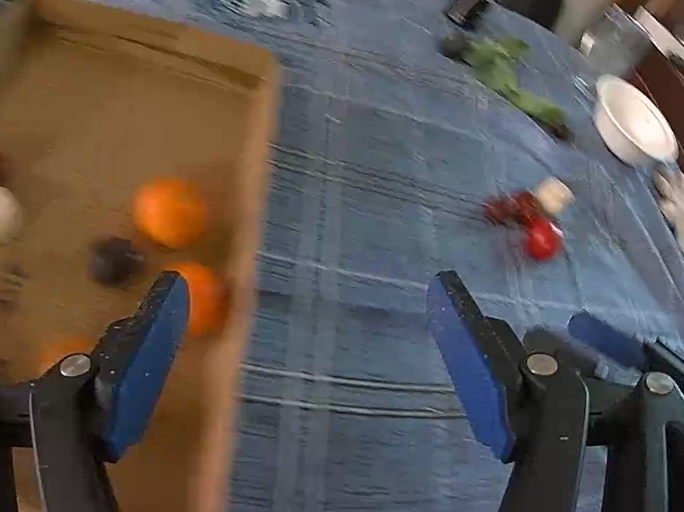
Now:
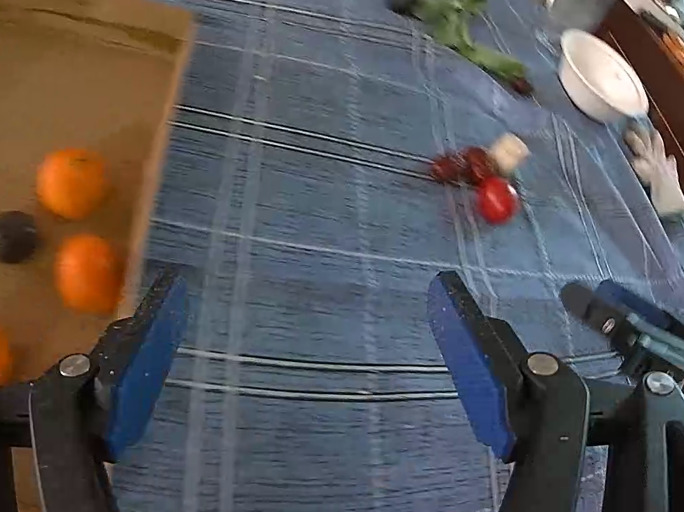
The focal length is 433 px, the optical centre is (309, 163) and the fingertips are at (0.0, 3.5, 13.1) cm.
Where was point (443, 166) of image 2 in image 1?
[497, 207]
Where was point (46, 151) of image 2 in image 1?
[141, 179]
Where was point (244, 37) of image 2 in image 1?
[312, 77]
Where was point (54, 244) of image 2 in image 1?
[153, 270]
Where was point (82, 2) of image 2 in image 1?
[164, 33]
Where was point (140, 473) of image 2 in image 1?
[234, 484]
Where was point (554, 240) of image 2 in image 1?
[590, 277]
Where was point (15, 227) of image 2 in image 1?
[117, 252]
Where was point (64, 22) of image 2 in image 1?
[141, 51]
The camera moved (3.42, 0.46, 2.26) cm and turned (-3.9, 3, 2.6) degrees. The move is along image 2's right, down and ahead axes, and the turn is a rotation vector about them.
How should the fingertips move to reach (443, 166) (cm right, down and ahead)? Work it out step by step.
In image 1: (497, 207)
Lens distortion: too large to triangulate
Depth by eye ≈ 29.6 cm
Right of the camera ≈ 9.5 cm
Down from the camera ≈ 0.2 cm
Offset = (right, down, depth) - fingertips = (9.5, 0.2, 29.6) - (0.0, 3.5, 13.1) = (9.5, -3.3, 16.5) cm
Between the fingers? no
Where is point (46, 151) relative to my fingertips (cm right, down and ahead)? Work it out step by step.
In image 1: (141, 179)
Lens distortion: too large to triangulate
Depth by eye ≈ 20.7 cm
Right of the camera ≈ -14.5 cm
Down from the camera ≈ -0.7 cm
Offset = (right, down, depth) - fingertips = (-14.5, -0.7, 20.7) - (0.0, 3.5, 13.1) = (-14.5, -4.2, 7.6) cm
Between the fingers? no
